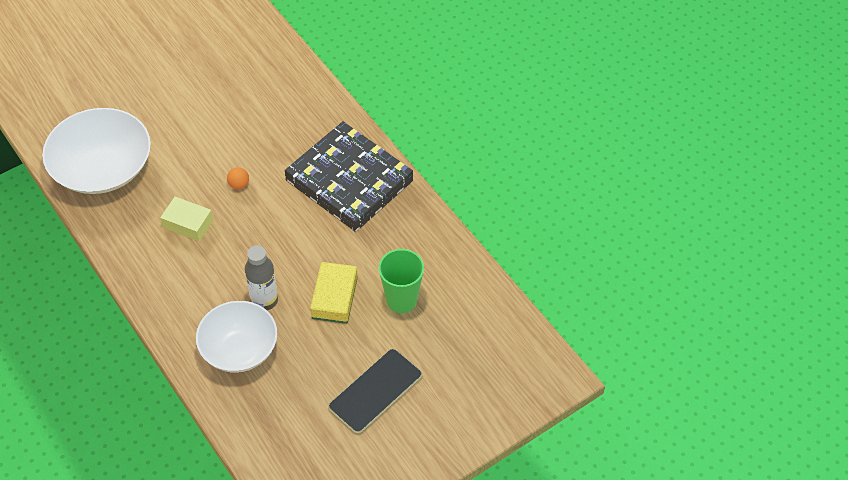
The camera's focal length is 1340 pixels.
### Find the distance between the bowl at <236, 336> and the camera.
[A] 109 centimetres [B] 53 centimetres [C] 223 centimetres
C

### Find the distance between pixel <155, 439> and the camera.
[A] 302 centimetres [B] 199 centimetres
A

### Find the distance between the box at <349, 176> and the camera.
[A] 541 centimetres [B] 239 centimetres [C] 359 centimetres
B

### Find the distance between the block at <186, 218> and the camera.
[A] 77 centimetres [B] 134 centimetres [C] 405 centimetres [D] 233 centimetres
D

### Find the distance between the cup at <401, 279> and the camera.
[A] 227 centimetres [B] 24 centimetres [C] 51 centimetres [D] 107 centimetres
A

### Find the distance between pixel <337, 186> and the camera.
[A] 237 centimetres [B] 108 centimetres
A

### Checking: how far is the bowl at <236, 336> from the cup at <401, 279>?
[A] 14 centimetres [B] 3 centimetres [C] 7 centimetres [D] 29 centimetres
D

